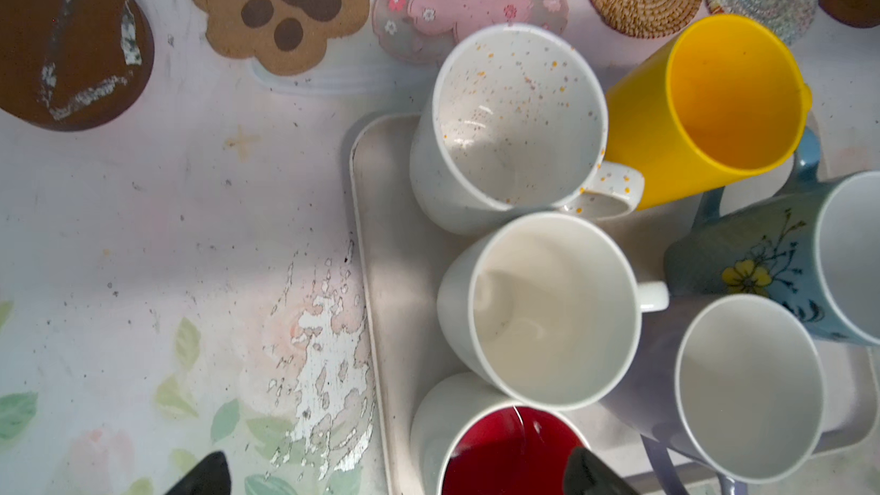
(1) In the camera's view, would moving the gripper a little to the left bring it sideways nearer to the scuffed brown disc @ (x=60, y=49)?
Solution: yes
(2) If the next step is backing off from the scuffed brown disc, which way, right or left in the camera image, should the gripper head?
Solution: right
